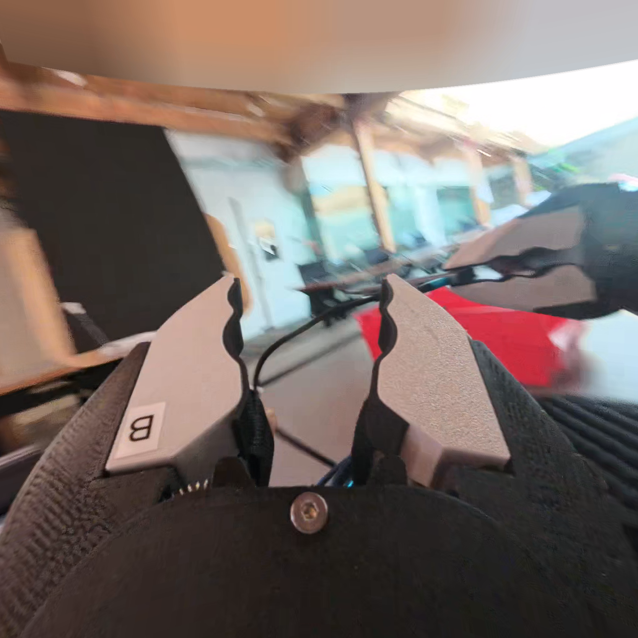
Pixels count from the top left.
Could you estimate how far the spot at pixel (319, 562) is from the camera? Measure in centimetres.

4.6

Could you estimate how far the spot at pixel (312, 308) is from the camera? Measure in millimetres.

3371

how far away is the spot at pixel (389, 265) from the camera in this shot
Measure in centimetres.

312.8

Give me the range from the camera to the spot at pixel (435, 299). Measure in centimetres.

64.8

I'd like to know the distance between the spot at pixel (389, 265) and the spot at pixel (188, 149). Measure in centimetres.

383.9

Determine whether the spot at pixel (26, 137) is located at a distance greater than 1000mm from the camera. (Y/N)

N

